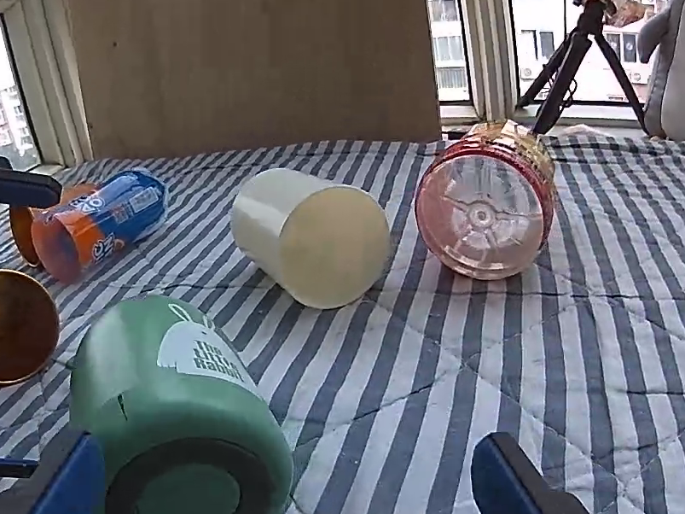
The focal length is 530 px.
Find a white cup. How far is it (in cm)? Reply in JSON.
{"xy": [317, 236], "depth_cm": 29.0}
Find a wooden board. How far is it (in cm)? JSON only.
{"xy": [251, 9], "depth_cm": 60.8}
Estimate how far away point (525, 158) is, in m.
0.270
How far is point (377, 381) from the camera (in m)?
0.245
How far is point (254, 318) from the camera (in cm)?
31.6
